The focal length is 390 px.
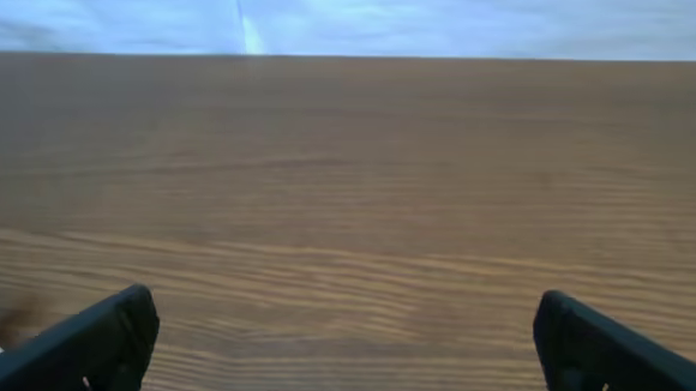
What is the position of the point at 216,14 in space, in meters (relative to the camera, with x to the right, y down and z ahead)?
(-0.198, -0.272, 0.584)

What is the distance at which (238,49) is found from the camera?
61.7 centimetres

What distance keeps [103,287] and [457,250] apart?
0.890 ft

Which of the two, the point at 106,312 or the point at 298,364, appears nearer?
the point at 106,312

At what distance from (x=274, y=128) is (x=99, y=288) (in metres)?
0.241

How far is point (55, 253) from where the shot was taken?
1.039 feet

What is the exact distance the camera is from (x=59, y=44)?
0.645m

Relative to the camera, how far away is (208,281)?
29.3 centimetres

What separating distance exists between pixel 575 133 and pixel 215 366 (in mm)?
418

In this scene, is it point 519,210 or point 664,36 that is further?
point 664,36

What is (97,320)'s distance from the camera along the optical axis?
0.260ft

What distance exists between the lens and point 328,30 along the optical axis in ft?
1.912

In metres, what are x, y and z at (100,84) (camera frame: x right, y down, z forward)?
(-0.352, -0.158, 0.549)

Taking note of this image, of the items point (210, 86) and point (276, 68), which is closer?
point (210, 86)

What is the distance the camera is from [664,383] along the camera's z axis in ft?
0.208

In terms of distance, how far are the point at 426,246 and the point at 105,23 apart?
622 millimetres

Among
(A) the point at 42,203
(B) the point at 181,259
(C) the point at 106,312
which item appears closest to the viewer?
(C) the point at 106,312

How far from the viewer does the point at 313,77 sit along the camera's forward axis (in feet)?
1.803

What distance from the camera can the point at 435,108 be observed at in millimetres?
477

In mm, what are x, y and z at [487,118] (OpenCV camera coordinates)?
(164, -91, 460)

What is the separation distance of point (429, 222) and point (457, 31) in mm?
359

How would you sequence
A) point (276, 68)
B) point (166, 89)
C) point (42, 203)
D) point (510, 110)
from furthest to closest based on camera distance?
point (276, 68), point (166, 89), point (510, 110), point (42, 203)

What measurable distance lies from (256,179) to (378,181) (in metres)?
0.119
